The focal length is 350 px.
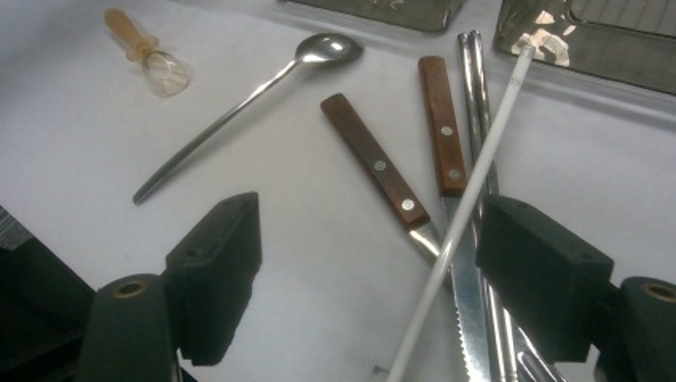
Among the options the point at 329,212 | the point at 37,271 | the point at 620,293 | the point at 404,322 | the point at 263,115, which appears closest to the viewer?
the point at 620,293

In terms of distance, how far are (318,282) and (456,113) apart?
12.3cm

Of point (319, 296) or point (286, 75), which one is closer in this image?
point (319, 296)

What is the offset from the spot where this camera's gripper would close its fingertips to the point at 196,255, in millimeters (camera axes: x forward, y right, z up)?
(-45, -36, -6)

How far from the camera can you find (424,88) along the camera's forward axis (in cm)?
20.3

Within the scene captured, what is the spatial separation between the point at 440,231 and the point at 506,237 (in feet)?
0.26

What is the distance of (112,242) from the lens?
194 mm

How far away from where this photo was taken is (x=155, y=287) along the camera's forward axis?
64 mm

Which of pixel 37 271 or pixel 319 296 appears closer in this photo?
pixel 319 296

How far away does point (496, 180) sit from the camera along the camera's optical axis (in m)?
0.17

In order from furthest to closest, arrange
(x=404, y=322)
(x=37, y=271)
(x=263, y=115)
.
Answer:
(x=37, y=271)
(x=263, y=115)
(x=404, y=322)

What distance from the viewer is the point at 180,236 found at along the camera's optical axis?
18.8cm

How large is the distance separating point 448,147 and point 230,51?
0.18 meters

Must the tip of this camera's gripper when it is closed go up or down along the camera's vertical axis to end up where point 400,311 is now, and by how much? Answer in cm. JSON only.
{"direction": "down", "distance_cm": 4.6}

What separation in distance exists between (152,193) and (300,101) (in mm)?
107

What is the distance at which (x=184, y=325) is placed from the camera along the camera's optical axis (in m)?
0.07

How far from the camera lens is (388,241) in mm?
168

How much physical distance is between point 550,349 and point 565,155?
0.448 feet

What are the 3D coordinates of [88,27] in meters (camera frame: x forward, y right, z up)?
(0.318, -0.230, 0.151)

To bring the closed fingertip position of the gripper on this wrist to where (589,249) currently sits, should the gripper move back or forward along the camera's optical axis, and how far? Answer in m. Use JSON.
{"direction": "back", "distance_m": 0.042}

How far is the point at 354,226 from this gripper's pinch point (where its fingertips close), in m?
0.06

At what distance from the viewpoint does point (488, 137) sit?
172 mm

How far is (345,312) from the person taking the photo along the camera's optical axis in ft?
0.51

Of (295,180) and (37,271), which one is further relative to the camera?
(37,271)

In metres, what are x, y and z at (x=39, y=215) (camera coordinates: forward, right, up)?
(0.213, -0.185, -0.015)

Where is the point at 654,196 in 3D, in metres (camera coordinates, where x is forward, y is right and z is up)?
(0.159, 0.146, -0.003)

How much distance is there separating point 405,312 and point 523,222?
8.4 cm
